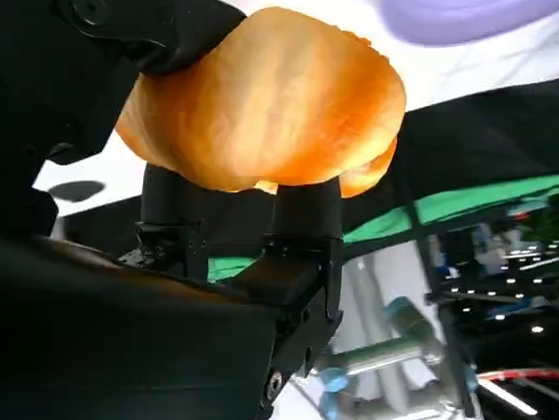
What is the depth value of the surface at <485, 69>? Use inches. roughly 16.1 in
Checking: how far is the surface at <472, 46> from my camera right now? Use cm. roughly 34.3 cm
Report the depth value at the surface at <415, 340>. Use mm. roughly 1255 mm
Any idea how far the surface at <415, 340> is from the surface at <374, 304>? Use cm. roughly 41.5 cm
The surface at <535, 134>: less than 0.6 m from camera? no
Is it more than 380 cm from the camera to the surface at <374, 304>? no
